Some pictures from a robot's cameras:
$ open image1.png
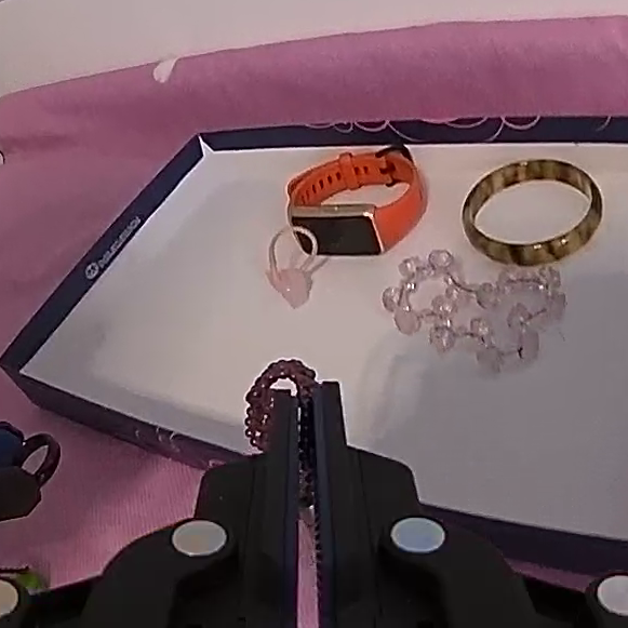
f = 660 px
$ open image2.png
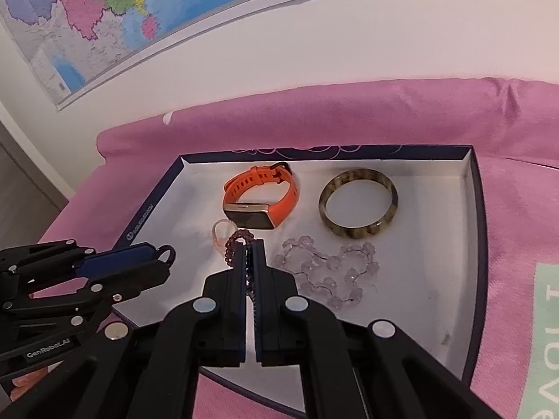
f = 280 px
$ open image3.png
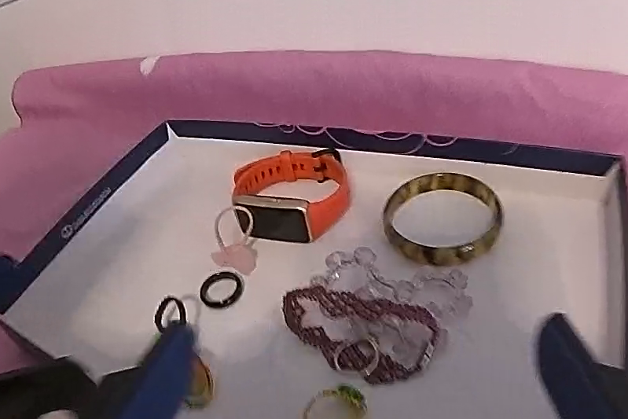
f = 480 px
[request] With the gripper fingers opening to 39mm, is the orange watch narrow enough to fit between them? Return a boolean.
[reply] False
